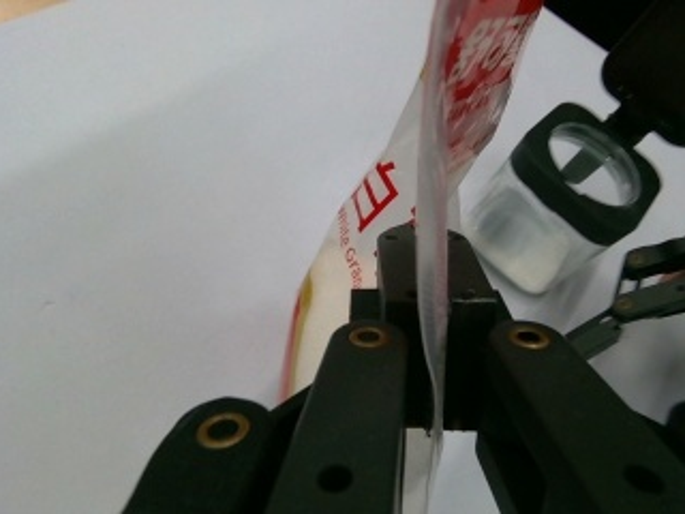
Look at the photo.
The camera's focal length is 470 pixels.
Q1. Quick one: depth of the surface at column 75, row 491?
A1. 7.4 inches.

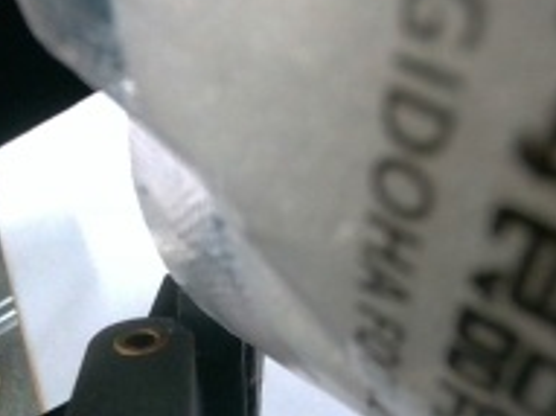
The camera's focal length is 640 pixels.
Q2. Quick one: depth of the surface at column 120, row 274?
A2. 11.7 inches.

